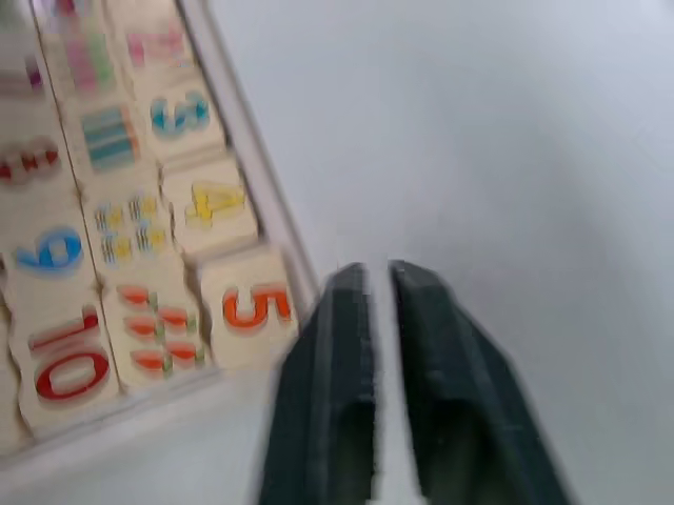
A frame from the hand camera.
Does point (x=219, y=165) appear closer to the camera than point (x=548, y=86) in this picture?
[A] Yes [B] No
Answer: A
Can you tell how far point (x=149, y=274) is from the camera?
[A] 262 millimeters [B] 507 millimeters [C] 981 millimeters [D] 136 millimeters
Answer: D
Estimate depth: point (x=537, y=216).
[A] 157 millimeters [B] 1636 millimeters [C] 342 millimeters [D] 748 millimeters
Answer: A
